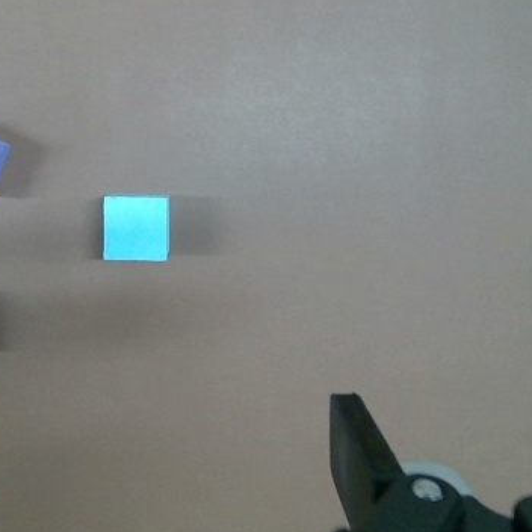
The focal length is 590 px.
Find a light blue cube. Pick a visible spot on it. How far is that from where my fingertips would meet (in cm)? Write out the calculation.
Where the fingertips would meet: pixel (159, 402), depth ≈ 16.4 cm
Light blue cube: pixel (135, 225), depth ≈ 53.8 cm
Ahead = object depth - fingertip depth = 53.8 - 16.4 = 37.4 cm
Right of the fingertips ≈ -4.7 cm
Down from the fingertips ≈ -2.7 cm
Straight-line distance = √(ahead² + right² + down²) = √(37.4² + (-4.7)² + (-2.7)²) = 37.8 cm
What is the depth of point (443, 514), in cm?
9.7
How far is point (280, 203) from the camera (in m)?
0.596
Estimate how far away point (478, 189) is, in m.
0.592
